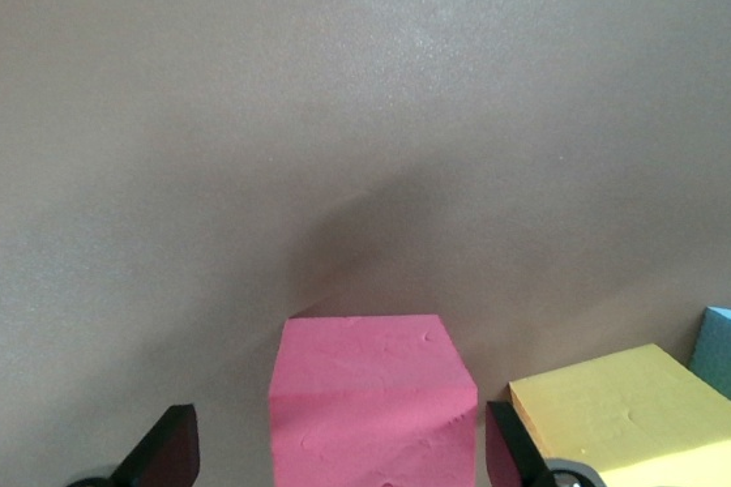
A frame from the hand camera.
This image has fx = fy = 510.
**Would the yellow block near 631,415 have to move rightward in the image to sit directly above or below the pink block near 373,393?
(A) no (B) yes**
A

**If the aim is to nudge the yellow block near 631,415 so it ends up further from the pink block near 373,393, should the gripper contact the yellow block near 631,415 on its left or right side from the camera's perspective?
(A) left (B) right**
A

